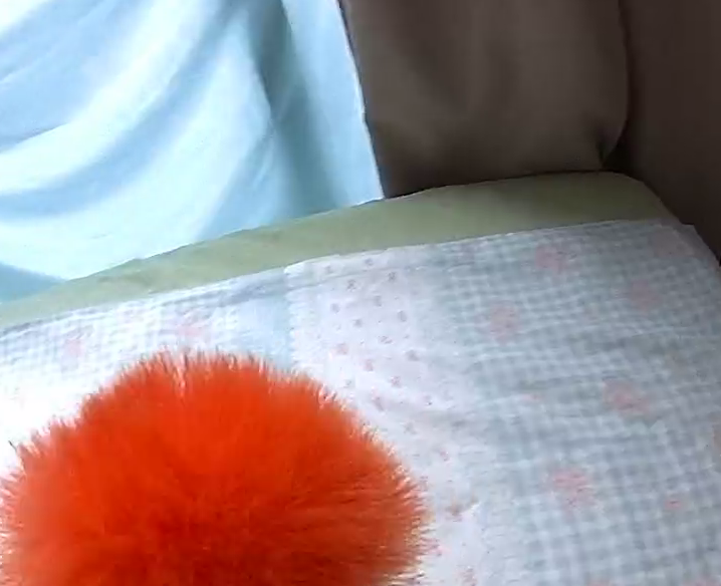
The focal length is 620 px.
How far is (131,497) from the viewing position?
2.74 inches

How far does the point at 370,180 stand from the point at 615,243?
17.73 inches

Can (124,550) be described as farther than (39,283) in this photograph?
No

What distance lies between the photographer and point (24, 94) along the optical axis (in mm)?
862

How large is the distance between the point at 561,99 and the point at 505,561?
1.912 feet

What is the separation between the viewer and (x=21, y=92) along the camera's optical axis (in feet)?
2.820

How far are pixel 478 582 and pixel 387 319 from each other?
30.6 cm

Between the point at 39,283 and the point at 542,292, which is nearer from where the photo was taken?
the point at 542,292

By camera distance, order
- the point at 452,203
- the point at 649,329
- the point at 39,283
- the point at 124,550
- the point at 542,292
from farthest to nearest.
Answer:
the point at 39,283 > the point at 452,203 > the point at 542,292 > the point at 649,329 > the point at 124,550

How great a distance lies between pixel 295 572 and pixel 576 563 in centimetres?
45.3

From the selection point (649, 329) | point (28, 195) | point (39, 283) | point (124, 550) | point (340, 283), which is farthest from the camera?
point (39, 283)

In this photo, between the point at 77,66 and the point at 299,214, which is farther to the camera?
the point at 299,214

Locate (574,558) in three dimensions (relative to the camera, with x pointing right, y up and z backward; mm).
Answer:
(184, -199, -446)

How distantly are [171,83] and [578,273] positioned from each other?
0.659 meters

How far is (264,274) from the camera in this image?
2.503ft

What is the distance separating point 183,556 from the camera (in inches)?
2.59

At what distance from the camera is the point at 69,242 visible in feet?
3.445

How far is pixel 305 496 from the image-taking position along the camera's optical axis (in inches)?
2.94

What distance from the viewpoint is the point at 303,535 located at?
2.81 inches

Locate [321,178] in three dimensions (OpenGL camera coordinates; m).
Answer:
(-0.061, 0.201, -1.069)

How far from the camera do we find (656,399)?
54.5 cm

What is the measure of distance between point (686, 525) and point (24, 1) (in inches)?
41.37

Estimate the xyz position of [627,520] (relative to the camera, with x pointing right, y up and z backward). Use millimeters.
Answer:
(235, -173, -463)
